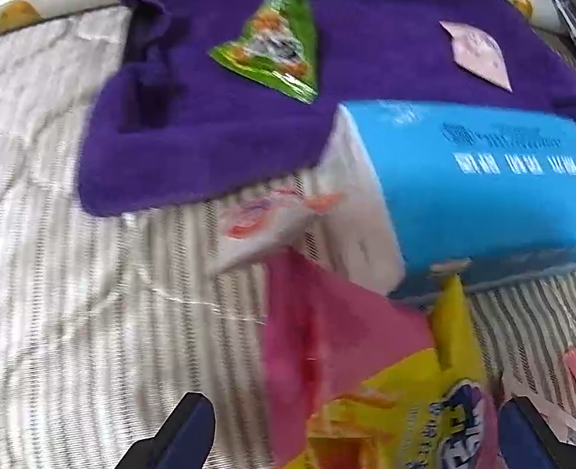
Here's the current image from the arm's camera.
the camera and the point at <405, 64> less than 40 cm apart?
Yes
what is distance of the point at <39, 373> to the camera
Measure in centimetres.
15.9
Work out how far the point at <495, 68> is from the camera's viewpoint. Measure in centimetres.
29.2
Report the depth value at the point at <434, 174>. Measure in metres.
0.157
